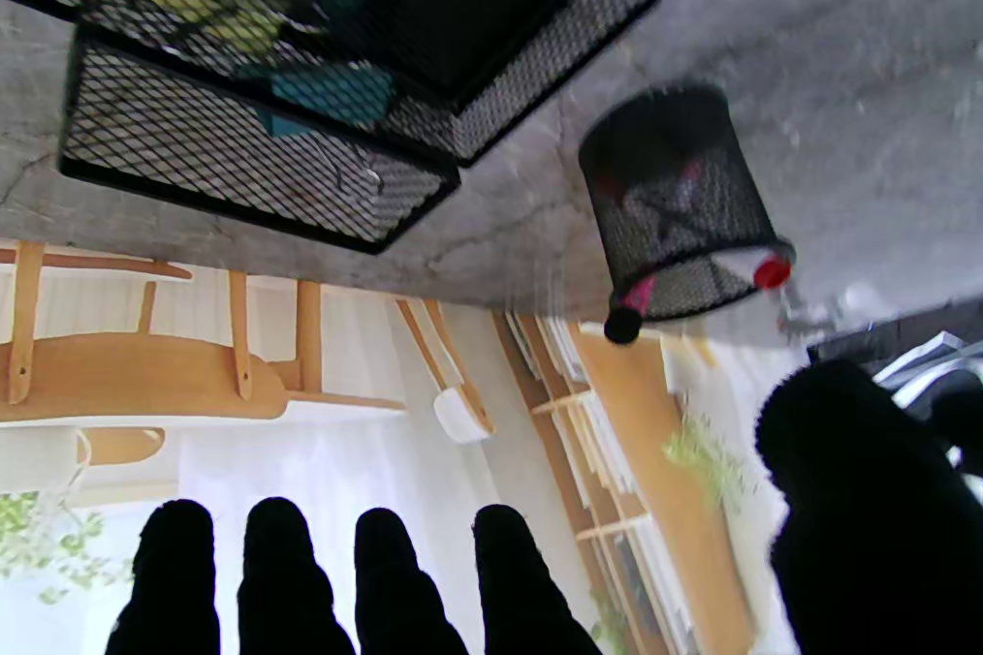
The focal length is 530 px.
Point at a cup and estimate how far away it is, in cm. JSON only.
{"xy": [676, 220], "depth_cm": 26.4}
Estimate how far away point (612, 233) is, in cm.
29.4
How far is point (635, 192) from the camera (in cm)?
28.6
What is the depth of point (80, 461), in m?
0.274
